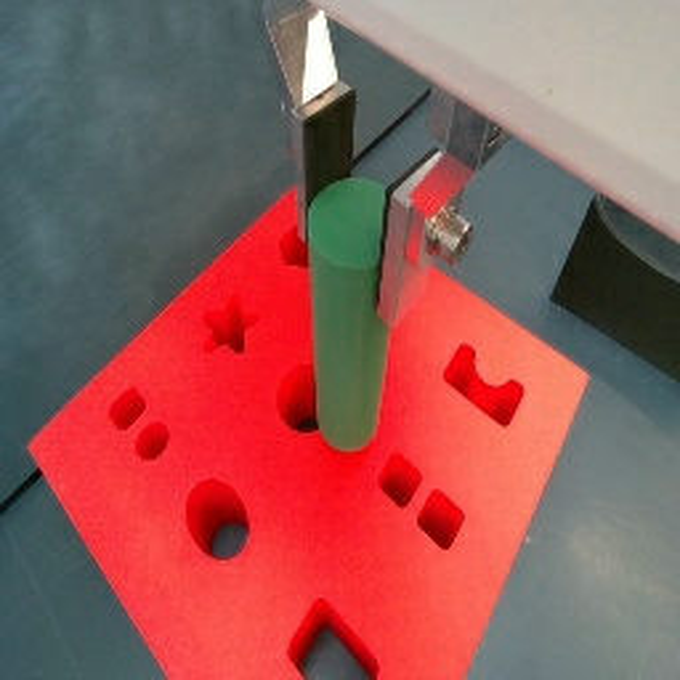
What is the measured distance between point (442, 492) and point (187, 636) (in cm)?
13.1

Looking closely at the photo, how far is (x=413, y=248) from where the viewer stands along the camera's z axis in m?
0.114

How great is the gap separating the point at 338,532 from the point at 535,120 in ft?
0.565

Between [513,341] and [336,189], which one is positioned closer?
[336,189]

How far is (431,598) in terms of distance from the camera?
0.189 m

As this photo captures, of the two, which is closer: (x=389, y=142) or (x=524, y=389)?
(x=524, y=389)

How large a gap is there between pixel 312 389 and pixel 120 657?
154 mm

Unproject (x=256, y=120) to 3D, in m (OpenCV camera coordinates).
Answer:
(-0.066, -0.145, 0.360)

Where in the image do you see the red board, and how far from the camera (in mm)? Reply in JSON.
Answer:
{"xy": [160, 439], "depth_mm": 243}

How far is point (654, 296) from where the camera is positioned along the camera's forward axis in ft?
0.914

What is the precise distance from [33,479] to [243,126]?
254 mm

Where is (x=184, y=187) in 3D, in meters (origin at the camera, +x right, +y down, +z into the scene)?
(-0.116, -0.092, 0.327)

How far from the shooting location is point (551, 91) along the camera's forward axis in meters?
0.062

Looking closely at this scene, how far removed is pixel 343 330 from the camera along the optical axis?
151 mm

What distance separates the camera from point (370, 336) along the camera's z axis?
155 millimetres

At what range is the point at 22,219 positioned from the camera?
27.1 centimetres

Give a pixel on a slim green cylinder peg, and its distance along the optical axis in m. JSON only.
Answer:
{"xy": [346, 320], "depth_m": 0.147}

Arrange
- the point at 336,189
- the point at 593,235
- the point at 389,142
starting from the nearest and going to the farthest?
the point at 336,189, the point at 593,235, the point at 389,142

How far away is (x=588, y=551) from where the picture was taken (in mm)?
244
